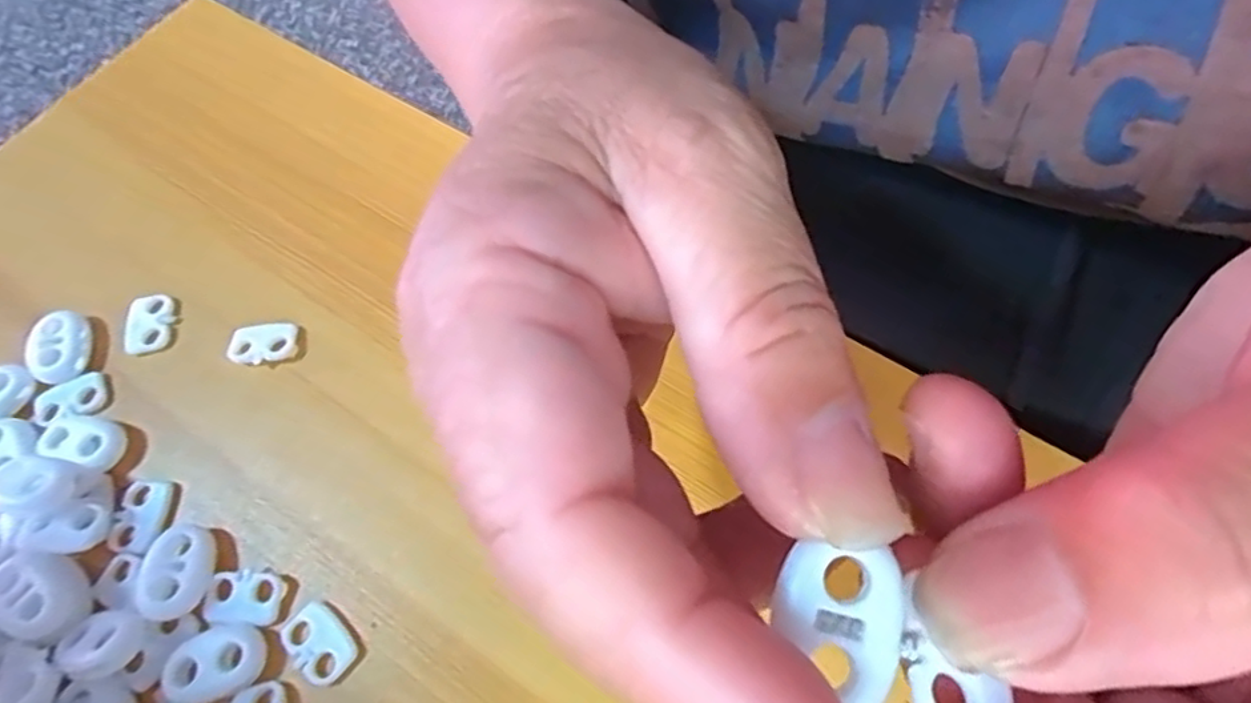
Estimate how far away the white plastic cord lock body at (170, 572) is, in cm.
18.1
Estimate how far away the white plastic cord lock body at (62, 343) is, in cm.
21.3
